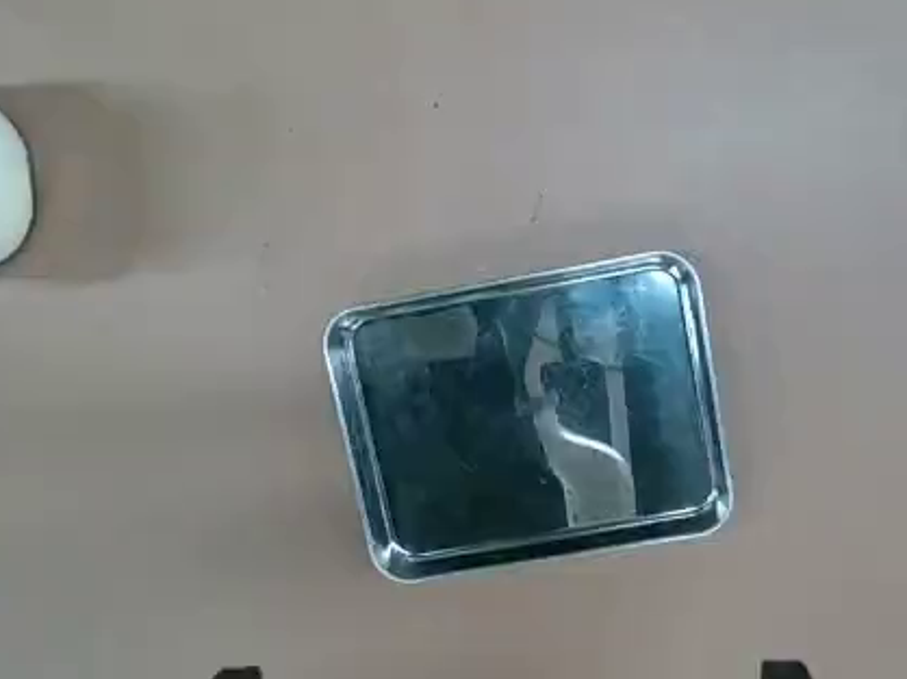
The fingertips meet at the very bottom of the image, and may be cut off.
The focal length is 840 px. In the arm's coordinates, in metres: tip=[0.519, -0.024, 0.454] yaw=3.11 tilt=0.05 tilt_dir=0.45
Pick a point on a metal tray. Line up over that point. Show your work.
Metal tray: pixel (530, 415)
Where the gripper would land: (587, 363)
Gap right in the picture ≈ -0.041 m
Gap up in the picture ≈ -0.037 m
Picture right, in the arm's axes = (cos(yaw), sin(yaw)) = (cos(3.11), sin(3.11)) = (-1.000, 0.032)
Picture up, in the arm's axes = (-sin(yaw), cos(yaw)) = (-0.032, -1.000)
Move = gap right × picture right + gap up × picture up = -0.041 × (-1.000, 0.032) + (-0.037) × (-0.032, -1.000) = (0.042, 0.036) m
Goal = tip + move = (0.519, -0.024) + (0.042, 0.036) = (0.561, 0.012) m
Length of the move = √(0.042² + 0.036²) = 0.055 m
Lined up already (within 0.02 m)? 0.055 ≥ 0.02, so no
